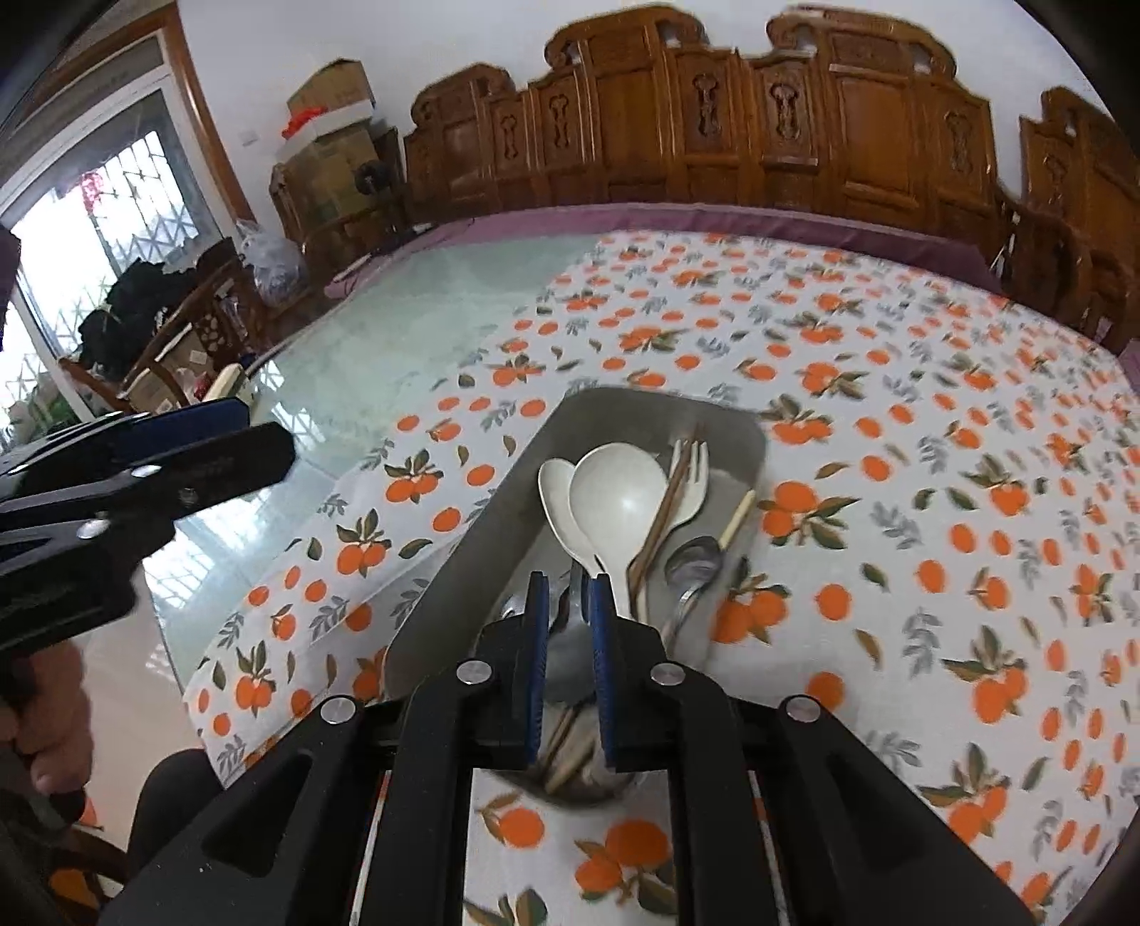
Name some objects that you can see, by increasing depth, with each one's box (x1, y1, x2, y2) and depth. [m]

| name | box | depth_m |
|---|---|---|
| wooden chopstick | [627, 435, 696, 605] | 0.215 |
| metal spoon | [661, 536, 724, 653] | 0.225 |
| white plastic spoon | [569, 443, 668, 618] | 0.237 |
| gray rectangular tray | [385, 387, 766, 699] | 0.243 |
| white fork | [635, 440, 709, 624] | 0.244 |
| white plastic spoon | [538, 458, 598, 577] | 0.249 |
| cardboard box | [281, 123, 378, 235] | 1.299 |
| clear plastic bag | [237, 221, 307, 308] | 1.364 |
| carved wooden chair | [301, 191, 406, 287] | 1.400 |

